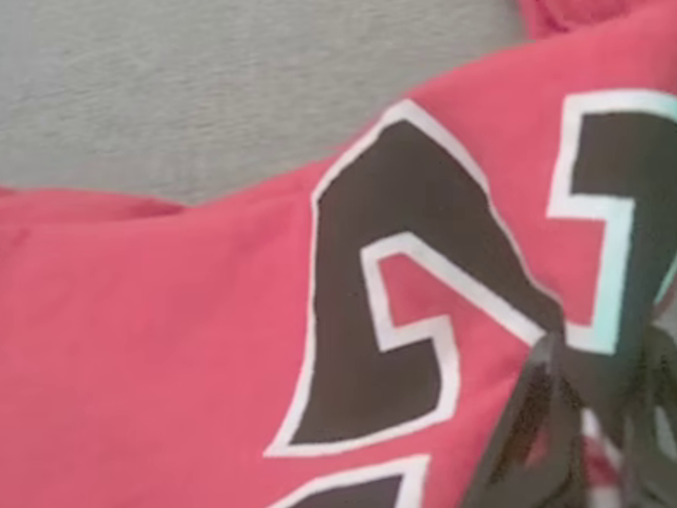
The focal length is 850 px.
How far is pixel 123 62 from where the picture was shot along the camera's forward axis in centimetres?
28.0

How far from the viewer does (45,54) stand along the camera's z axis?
11.68 inches

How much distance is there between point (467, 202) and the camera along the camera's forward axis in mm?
111

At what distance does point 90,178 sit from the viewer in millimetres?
248

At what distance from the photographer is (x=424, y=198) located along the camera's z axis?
11.4 centimetres

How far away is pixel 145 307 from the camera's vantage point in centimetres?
15.5

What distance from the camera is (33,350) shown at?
0.527 ft

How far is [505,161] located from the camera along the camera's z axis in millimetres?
111

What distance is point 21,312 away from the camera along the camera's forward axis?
0.538 feet
